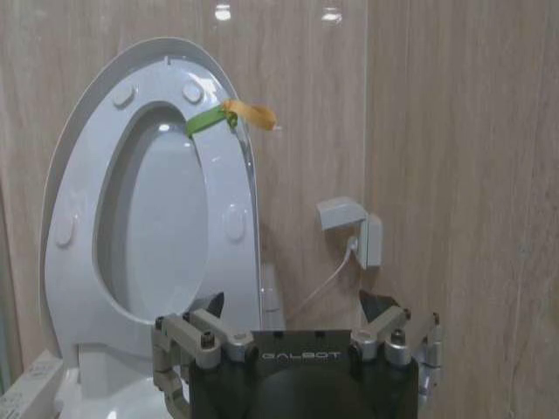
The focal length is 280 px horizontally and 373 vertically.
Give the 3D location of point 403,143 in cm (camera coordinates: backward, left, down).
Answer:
(-60.9, -26.3, -11.6)

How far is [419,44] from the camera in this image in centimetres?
54.7

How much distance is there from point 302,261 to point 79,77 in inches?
28.73

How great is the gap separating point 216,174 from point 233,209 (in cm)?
6.0

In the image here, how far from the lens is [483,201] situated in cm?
38.8

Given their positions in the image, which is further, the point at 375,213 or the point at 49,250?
the point at 375,213

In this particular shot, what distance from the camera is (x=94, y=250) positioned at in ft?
1.608

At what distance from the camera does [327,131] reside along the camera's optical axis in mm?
771

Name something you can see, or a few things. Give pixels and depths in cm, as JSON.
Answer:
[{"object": "wall socket", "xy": [372, 241], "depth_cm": 72.7}]

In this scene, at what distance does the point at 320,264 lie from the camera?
2.633 ft

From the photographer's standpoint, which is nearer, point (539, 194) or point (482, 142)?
point (539, 194)

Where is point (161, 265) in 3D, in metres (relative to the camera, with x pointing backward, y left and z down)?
(-0.542, 0.234, 0.073)

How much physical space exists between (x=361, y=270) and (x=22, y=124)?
102.1cm

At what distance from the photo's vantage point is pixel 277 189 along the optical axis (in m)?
0.788

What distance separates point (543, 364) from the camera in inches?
12.01

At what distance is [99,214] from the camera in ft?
1.637

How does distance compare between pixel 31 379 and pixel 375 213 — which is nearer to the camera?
pixel 31 379

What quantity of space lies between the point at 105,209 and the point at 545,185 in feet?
2.105
